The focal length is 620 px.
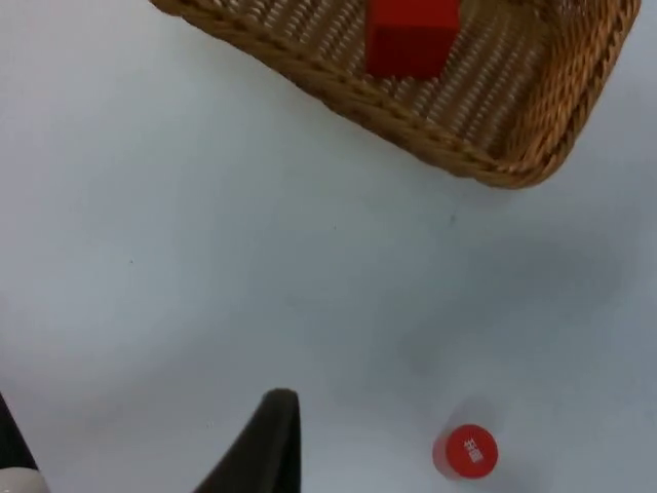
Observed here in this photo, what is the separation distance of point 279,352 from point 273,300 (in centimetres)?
3.8

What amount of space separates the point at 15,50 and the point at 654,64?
519mm

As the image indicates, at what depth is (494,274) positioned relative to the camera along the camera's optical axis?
1.466 ft

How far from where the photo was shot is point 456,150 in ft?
1.273

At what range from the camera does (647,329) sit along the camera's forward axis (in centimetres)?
43.2

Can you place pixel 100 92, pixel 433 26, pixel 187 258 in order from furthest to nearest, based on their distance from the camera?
pixel 100 92 > pixel 187 258 > pixel 433 26

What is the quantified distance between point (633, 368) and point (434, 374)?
13.3cm

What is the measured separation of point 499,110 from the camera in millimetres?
471

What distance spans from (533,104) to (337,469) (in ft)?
0.951

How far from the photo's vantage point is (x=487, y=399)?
0.417 m

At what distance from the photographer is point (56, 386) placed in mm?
424

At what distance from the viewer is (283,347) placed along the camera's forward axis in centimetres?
43.1

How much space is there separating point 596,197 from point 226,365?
0.970 ft

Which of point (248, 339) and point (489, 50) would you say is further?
point (489, 50)

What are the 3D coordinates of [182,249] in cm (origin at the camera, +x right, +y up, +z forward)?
(-10.6, 1.1, 45.7)

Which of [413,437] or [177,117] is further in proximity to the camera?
[177,117]

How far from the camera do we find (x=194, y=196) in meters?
0.471

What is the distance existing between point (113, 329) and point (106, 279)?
37 mm

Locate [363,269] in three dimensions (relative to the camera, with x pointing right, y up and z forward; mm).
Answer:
(26, -4, 450)

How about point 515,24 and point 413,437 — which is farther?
point 515,24

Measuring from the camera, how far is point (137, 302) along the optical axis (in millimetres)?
444

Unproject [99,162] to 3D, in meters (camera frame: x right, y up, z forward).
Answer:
(-0.175, 0.078, 0.482)

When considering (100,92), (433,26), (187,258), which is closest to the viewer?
(433,26)
